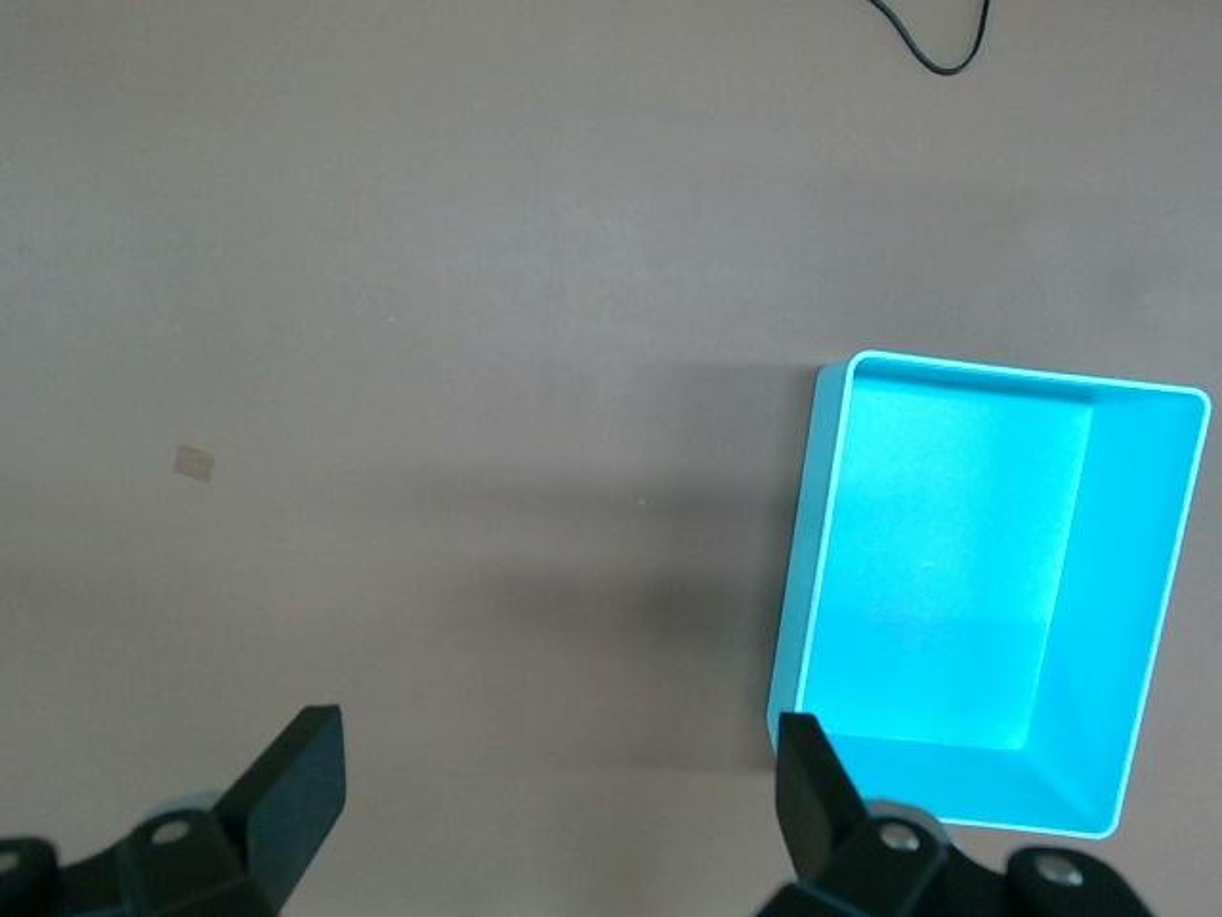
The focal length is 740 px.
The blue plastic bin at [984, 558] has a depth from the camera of 592 mm.
